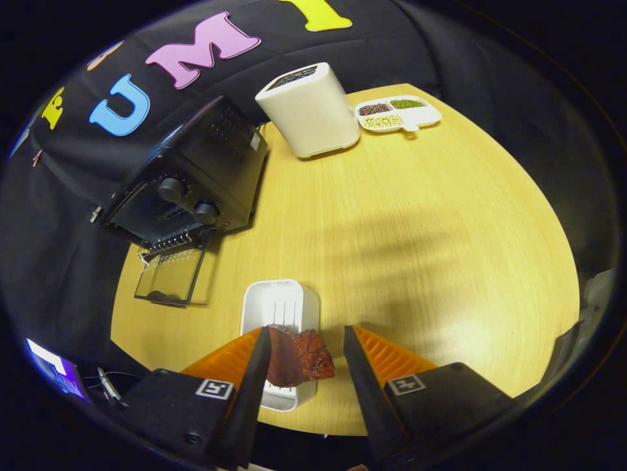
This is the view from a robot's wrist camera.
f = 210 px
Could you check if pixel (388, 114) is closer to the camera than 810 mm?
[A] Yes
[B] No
[A]
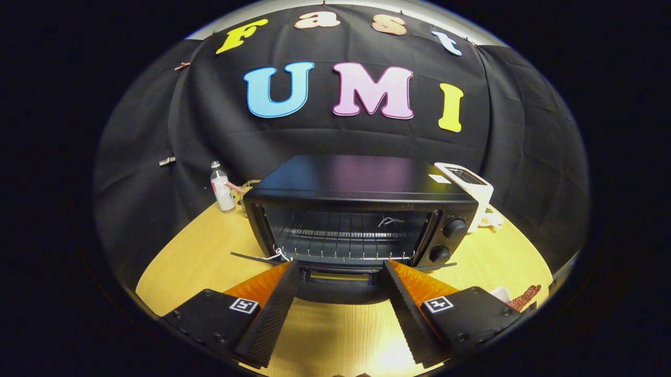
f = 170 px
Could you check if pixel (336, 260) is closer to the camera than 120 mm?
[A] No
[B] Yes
[A]
